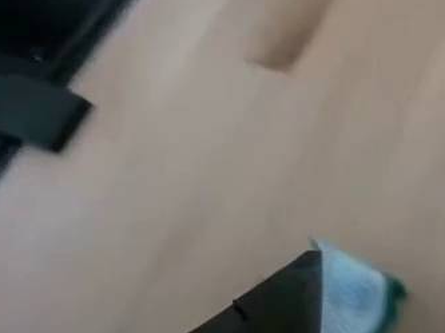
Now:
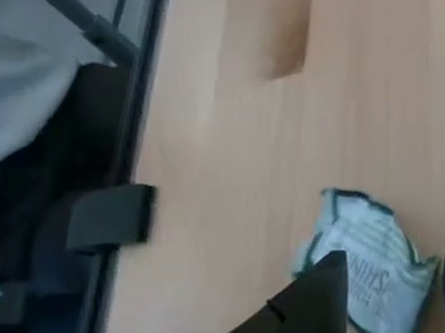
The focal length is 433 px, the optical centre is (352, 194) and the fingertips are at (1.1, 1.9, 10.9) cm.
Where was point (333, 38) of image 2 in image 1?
[328, 59]
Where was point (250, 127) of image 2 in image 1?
[216, 97]
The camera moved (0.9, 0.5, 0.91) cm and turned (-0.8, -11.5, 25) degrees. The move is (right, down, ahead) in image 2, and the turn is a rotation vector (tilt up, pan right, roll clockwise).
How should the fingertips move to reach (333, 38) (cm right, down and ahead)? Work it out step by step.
In image 1: (328, 59)
Lens distortion: small
Without the rotation = (328, 59) rotated by (0.8, 11.5, -25) degrees = (356, 57)
Shift in x = 356 - 333 = 23 px
Pixels from centre = 356 - 352 = 4 px
Depth = (focal length * move right - pixels from centre * move ahead) / shift = (433 * 0.9 - 4 * 0.91) / 23 = (389.7 - 3.64) / 23 = 386.06 / 23 = 16.8 cm
Right of the camera = (x - centre x) * depth / focal length = (333 - 352) * 16.8 / 433 = -0.7 cm
Down from the camera = (y - centre y) * depth / focal length = (38 - 194) * 16.8 / 433 = -6.1 cm
From the fingertips = (right, down, depth) - fingertips = (-0.7, -6.1, 16.8) - (1.1, 1.9, 10.9) = (-1.8, -8.0, 5.9) cm
Between the fingers? no
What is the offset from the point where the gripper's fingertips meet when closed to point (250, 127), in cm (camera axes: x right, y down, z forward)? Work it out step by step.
In image 1: (216, 97)
Lens distortion: small
Without the rotation = (216, 97) rotated by (0.8, 11.5, -25) degrees = (276, 141)
Shift in x = 276 - 250 = 26 px
Pixels from centre = 276 - 352 = -76 px
Depth = (focal length * move right - pixels from centre * move ahead) / shift = (433 * 0.9 - (-76) * 0.91) / 26 = (389.7 - (-69.16)) / 26 = 458.86 / 26 = 17.6 cm
Right of the camera = (x - centre x) * depth / focal length = (250 - 352) * 17.6 / 433 = -4.1 cm
Down from the camera = (y - centre y) * depth / focal length = (127 - 194) * 17.6 / 433 = -2.7 cm
From the fingertips = (right, down, depth) - fingertips = (-4.1, -2.7, 17.6) - (1.1, 1.9, 10.9) = (-5.2, -4.6, 6.7) cm
Between the fingers? no
